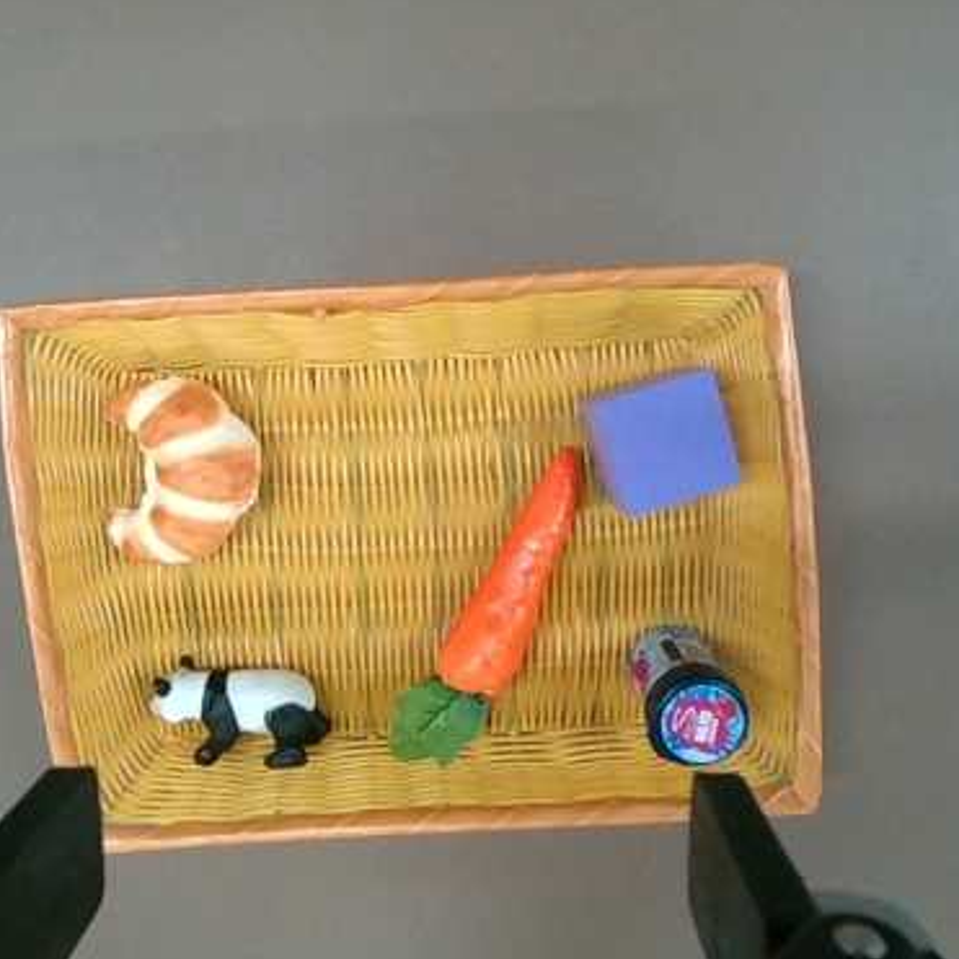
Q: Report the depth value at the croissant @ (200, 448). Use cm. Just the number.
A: 51.1
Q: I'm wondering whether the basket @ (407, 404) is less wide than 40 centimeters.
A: yes
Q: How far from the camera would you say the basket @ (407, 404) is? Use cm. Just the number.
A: 55.6
